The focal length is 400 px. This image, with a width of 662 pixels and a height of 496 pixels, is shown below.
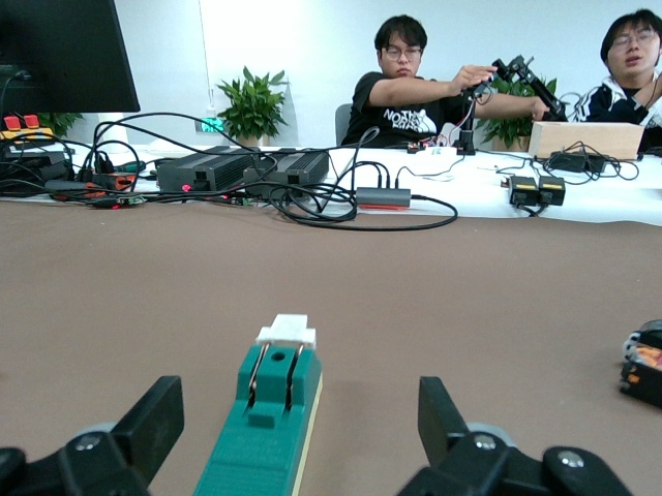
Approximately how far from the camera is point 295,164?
0.755m

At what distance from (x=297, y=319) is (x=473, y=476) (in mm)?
198

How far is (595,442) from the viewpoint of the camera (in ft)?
0.799

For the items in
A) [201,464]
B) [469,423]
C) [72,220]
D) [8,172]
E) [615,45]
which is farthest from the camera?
[615,45]

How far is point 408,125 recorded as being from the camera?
67.28 inches

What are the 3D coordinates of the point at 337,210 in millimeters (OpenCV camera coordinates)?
(6, -70, 670)

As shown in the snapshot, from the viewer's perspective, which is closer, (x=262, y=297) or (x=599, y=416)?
(x=599, y=416)

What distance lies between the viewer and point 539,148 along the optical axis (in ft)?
3.663

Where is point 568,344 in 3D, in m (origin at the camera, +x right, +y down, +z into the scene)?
(0.196, 0.077, 0.333)

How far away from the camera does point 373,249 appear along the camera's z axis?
1.708ft

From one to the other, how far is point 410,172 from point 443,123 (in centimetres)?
106.3

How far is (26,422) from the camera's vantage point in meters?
0.261

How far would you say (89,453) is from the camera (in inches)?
4.01

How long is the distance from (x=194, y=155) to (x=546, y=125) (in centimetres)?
92.3

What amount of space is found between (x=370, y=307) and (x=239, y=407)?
18.8 centimetres

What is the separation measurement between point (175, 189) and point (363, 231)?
41.1 centimetres

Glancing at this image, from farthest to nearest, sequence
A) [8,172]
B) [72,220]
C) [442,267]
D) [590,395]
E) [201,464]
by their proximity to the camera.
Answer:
[8,172] > [72,220] > [442,267] > [590,395] > [201,464]

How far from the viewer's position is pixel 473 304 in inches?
15.51

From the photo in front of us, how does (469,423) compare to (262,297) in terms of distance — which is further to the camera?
(262,297)

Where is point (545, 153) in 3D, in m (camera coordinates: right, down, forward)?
(0.591, -0.277, 1.113)

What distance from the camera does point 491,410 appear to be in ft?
0.878

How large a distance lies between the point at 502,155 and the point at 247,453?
118.3cm
